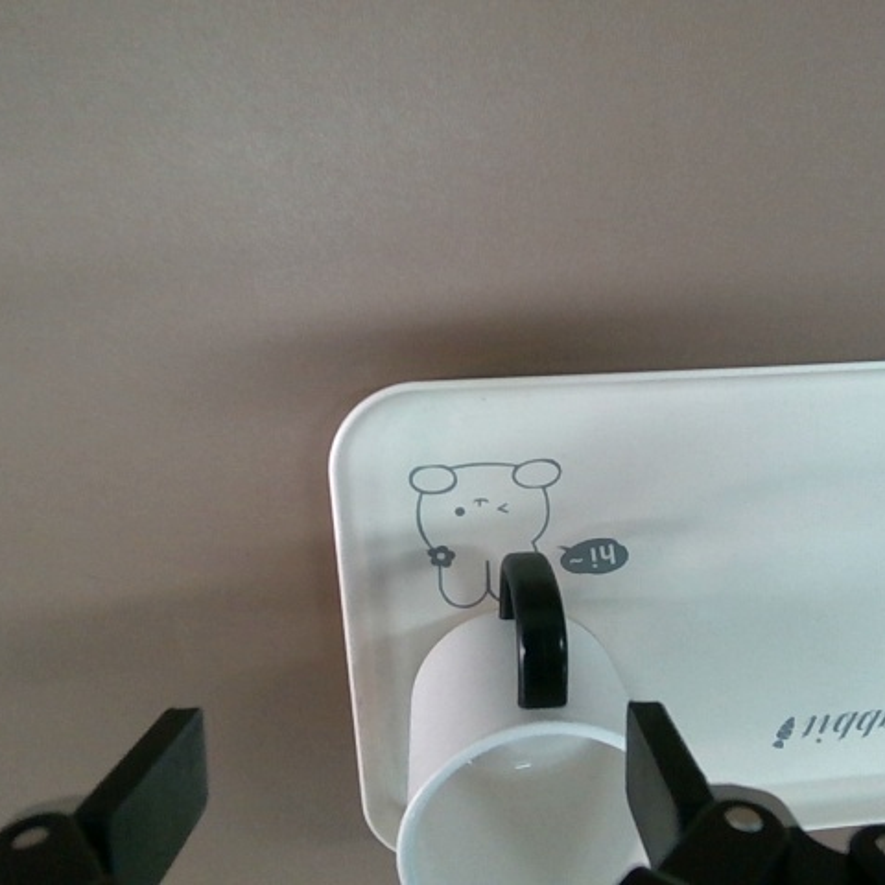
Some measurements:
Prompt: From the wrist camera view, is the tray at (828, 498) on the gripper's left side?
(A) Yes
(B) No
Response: (B)

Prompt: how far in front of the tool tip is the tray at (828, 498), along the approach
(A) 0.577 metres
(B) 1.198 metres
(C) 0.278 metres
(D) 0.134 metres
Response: (D)

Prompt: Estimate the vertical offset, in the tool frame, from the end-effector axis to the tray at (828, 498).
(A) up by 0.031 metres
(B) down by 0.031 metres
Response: (A)

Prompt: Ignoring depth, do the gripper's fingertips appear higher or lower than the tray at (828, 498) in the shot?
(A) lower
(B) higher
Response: (A)

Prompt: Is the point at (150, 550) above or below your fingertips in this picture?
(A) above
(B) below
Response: (A)

